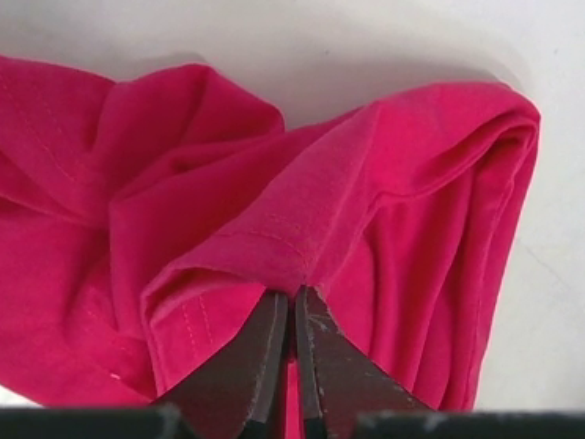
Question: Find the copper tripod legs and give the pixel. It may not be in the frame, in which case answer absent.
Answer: absent

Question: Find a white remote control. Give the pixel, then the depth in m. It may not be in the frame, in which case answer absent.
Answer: absent

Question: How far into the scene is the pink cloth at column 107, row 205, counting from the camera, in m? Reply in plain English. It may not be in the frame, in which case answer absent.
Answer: Around 0.201 meters.

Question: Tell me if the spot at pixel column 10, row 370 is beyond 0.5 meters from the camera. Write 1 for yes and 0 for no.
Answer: 0

